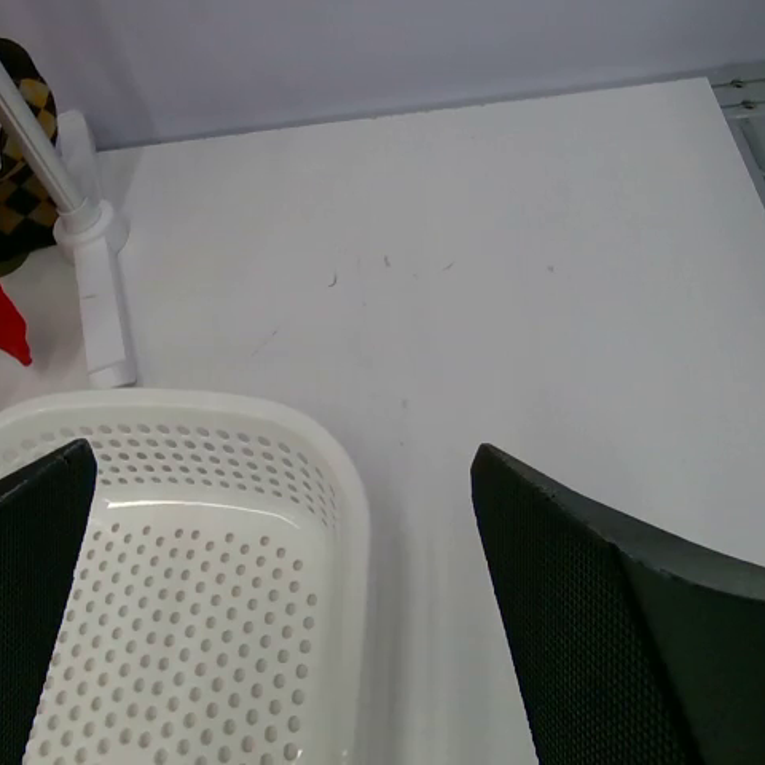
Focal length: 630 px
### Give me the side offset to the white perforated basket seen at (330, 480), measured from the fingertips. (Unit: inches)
right: 0.8

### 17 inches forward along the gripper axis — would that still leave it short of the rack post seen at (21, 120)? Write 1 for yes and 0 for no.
0

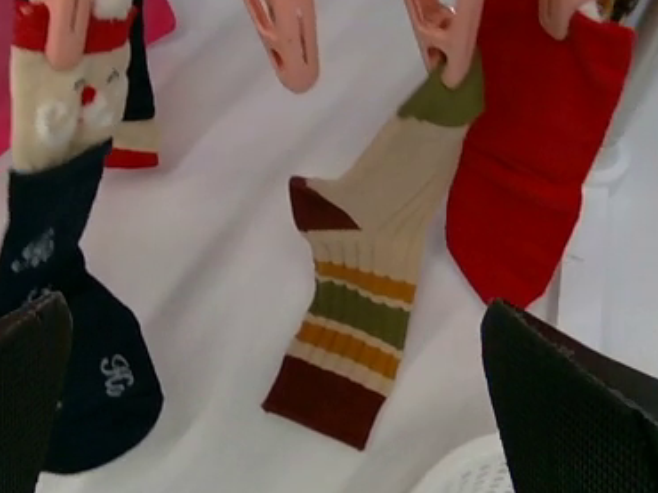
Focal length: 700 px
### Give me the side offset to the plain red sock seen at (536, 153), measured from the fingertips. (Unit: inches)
right: 4.7

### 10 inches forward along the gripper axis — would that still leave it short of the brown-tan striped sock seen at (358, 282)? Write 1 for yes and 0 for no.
0

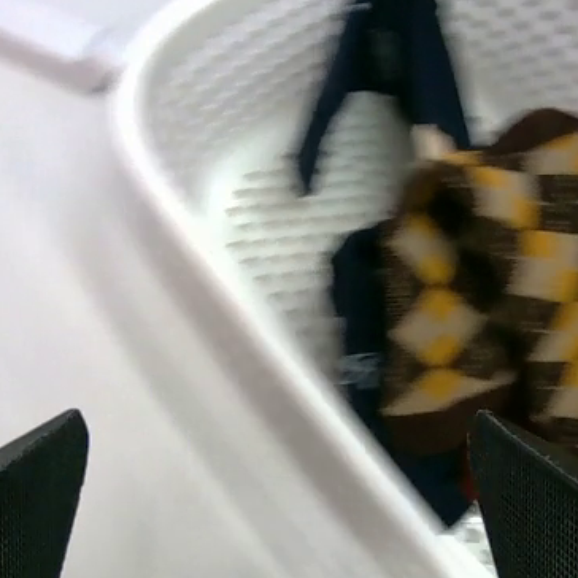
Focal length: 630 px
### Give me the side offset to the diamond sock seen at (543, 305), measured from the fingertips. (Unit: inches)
right: 3.6

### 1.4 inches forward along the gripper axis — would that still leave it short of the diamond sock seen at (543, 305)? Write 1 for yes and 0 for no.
1

